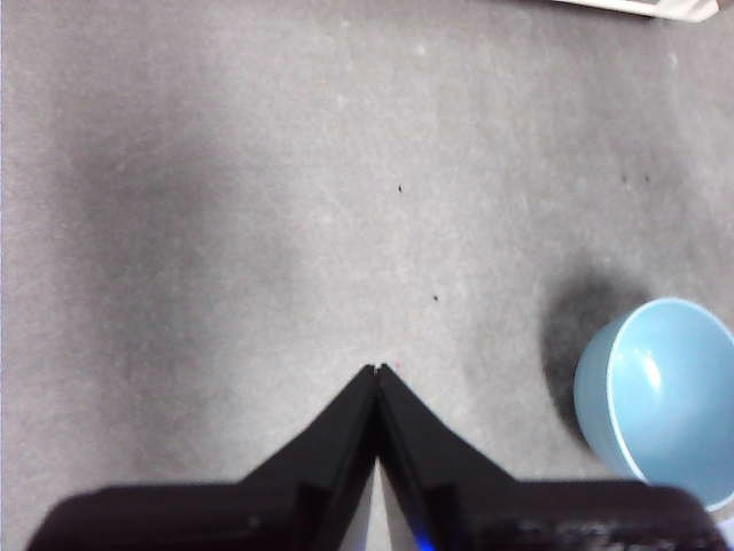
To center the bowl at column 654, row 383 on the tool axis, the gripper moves 0.19 metres to the right and 0.13 metres down.
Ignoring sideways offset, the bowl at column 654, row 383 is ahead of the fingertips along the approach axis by 0.21 metres.
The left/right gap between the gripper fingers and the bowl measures 0.19 metres to the right.
